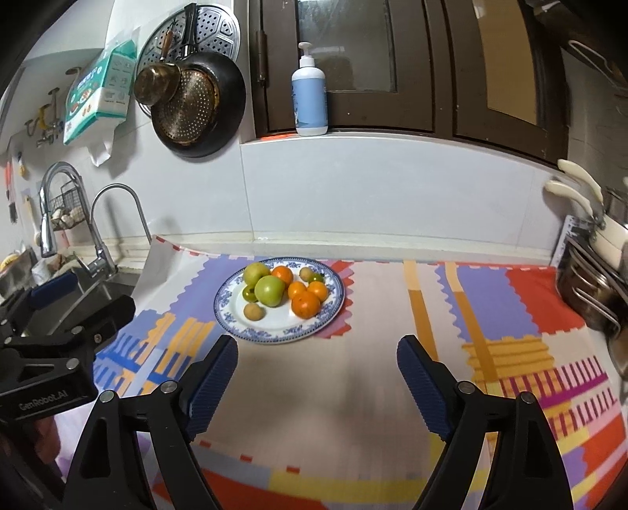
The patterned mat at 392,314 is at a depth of 35.6 centimetres.
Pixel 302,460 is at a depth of 18.4 centimetres.
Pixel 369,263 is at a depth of 46.1 centimetres.
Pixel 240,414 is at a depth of 22.9 centimetres.
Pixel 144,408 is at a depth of 5.7 centimetres.
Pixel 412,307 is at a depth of 36.5 centimetres.
